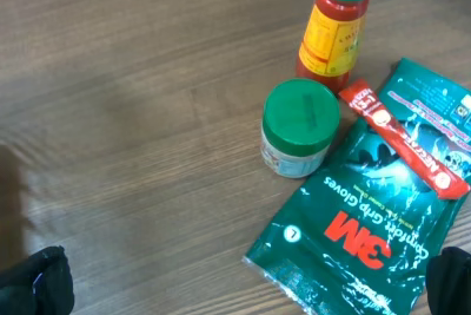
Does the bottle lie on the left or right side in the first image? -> Right.
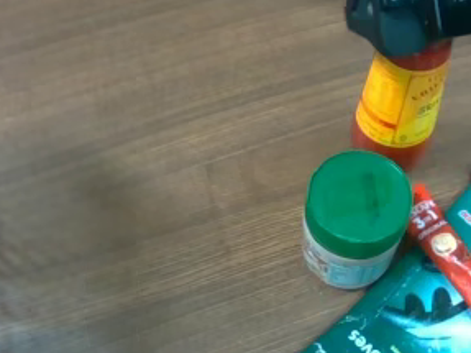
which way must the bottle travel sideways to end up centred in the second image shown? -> Left.
